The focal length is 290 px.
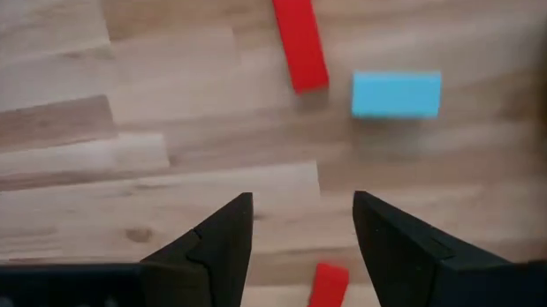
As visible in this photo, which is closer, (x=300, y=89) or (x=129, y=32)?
(x=300, y=89)

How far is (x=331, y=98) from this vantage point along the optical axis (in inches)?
9.68

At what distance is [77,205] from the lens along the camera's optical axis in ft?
1.061

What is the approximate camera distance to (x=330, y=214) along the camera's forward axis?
0.272m

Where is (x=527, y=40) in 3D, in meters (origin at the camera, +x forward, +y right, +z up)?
(0.210, 0.192, 0.086)

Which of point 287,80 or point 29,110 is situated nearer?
point 287,80

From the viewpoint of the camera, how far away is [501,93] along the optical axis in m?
0.222

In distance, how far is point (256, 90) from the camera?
0.256 m

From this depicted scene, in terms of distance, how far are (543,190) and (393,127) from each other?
0.136 meters

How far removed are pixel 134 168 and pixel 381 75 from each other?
250 millimetres

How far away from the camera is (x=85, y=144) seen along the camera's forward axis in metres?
0.300

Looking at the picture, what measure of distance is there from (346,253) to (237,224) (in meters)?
0.229

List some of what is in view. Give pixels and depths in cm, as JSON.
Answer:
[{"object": "red bar", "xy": [301, 39], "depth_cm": 22.3}, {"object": "teal block", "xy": [396, 94], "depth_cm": 20.5}]

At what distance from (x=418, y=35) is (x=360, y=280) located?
0.230 metres

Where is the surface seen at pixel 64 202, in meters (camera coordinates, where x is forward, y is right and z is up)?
(0.325, -0.236, -0.056)

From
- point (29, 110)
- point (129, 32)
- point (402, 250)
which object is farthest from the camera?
point (29, 110)

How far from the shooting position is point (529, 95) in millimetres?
219

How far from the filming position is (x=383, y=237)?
80 mm
